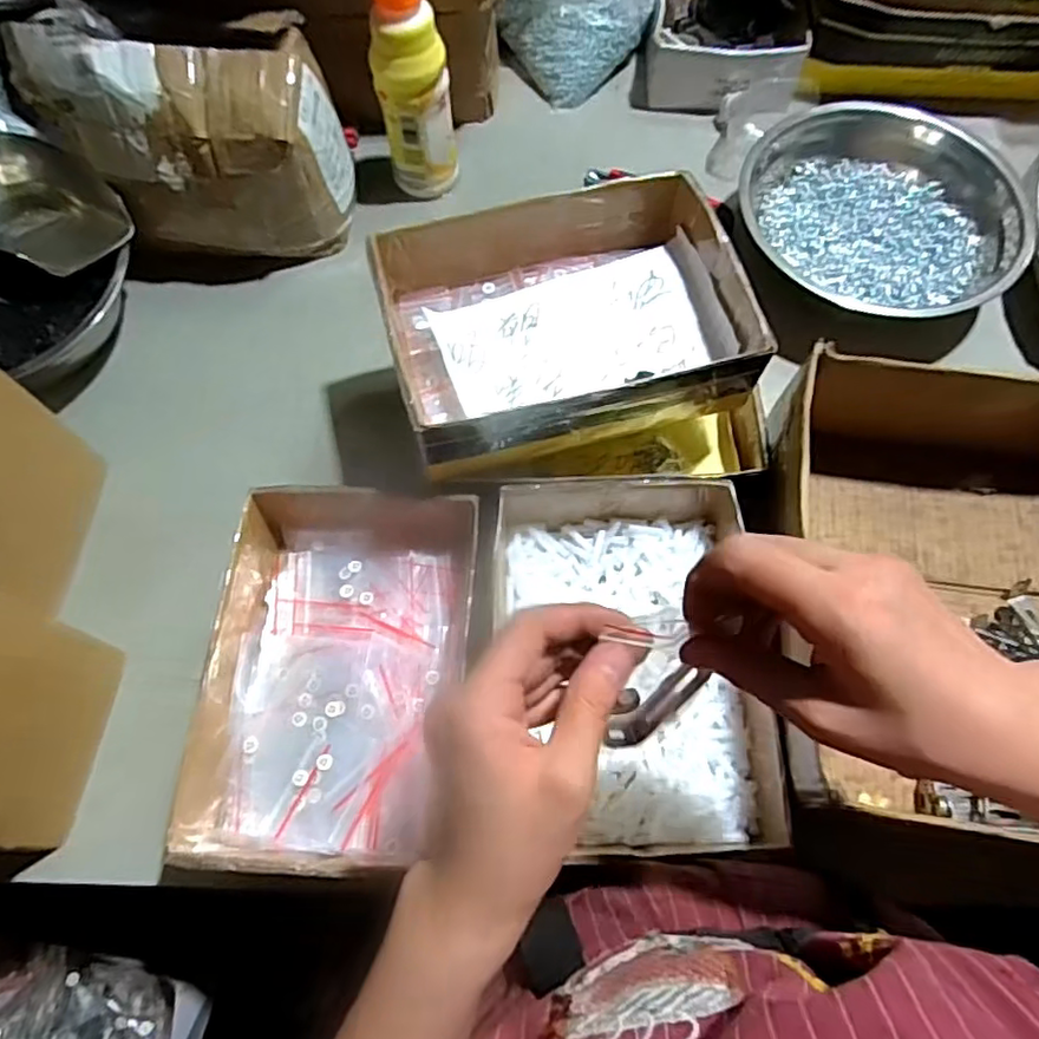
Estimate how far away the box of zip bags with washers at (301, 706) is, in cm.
49.9
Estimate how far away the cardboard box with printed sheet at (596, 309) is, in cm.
52.7
